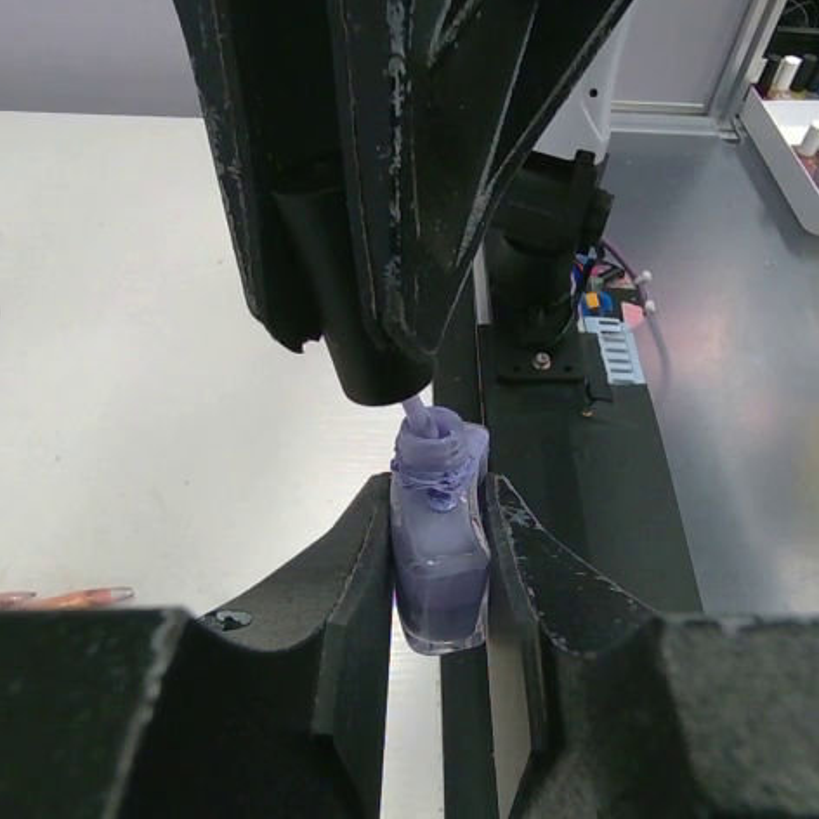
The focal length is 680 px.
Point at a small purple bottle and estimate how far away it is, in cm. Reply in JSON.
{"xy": [438, 540], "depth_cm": 12.0}
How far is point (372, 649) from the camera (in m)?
0.104
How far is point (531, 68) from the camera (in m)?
0.106
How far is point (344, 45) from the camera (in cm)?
7.8
